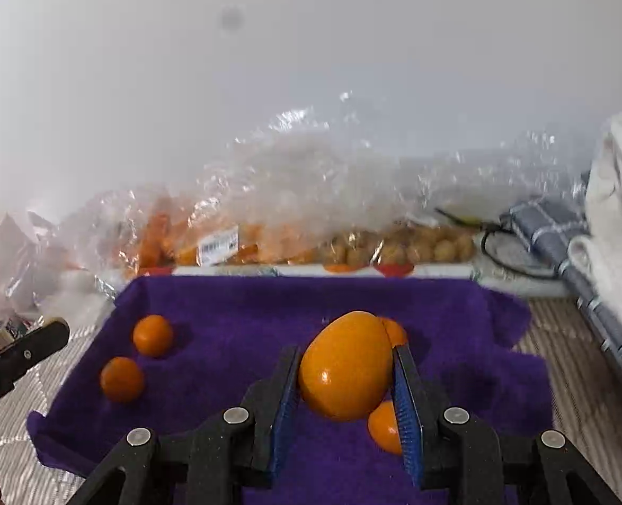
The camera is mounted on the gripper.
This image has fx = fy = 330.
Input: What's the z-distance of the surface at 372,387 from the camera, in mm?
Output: 94mm
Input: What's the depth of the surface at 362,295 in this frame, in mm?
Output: 258mm
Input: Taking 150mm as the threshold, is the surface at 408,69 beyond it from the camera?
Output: yes
